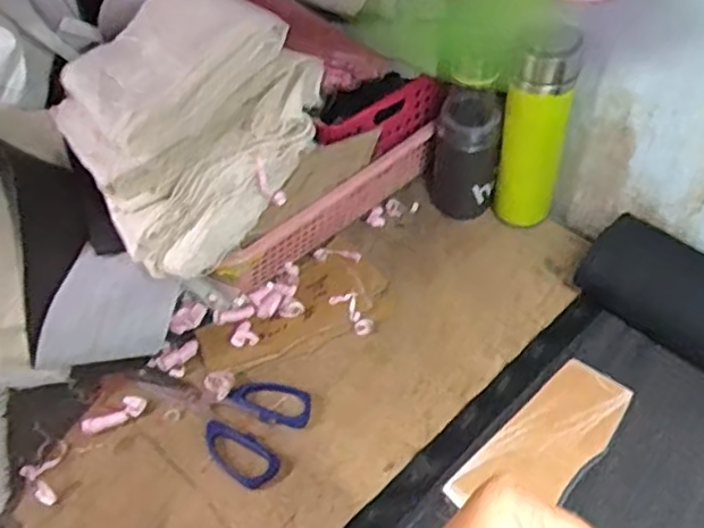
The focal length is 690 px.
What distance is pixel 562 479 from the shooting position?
597 mm

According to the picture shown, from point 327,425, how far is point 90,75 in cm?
38.0

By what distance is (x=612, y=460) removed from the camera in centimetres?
60.5

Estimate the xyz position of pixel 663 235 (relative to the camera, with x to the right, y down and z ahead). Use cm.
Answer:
(31.6, -2.9, 69.9)

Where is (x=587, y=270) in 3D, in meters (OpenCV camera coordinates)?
(0.240, 0.007, 0.704)

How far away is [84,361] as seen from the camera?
0.646m

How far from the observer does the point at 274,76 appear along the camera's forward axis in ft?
1.976

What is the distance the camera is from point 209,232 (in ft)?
1.969

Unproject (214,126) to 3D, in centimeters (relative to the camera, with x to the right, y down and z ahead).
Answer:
(-11.8, -11.8, 59.5)

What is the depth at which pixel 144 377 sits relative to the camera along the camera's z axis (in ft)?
2.245

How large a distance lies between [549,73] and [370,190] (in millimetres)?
232

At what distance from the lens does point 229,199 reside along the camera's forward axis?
0.603m

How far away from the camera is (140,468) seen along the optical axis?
0.634 m

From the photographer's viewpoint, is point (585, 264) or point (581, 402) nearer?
point (581, 402)

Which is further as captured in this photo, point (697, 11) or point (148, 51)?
point (148, 51)

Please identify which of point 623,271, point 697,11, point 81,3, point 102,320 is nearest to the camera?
point 697,11

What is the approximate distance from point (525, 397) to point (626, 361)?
4.24 inches

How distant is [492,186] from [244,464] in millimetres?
400

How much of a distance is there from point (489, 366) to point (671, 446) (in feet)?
0.564

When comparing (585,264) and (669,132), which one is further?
(585,264)

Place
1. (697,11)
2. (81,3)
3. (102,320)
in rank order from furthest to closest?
(81,3) → (102,320) → (697,11)

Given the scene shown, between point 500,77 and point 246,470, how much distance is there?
441 millimetres

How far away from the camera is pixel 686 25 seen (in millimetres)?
574
